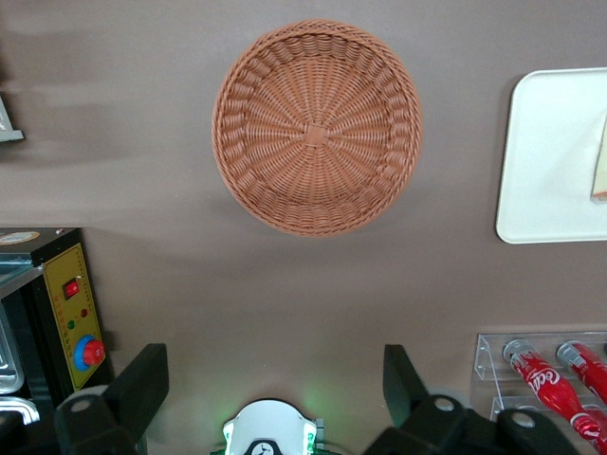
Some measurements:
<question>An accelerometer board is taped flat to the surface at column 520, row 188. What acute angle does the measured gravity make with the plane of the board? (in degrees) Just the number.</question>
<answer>90</answer>
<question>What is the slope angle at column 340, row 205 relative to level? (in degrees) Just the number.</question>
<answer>35</answer>
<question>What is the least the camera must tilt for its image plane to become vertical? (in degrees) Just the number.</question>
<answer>72</answer>
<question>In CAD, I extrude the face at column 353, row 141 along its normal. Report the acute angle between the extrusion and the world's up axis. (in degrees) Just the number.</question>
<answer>1</answer>
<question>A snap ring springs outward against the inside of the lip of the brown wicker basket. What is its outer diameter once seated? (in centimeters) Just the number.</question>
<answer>28.0</answer>
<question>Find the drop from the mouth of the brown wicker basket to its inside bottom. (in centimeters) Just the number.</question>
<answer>4.3</answer>
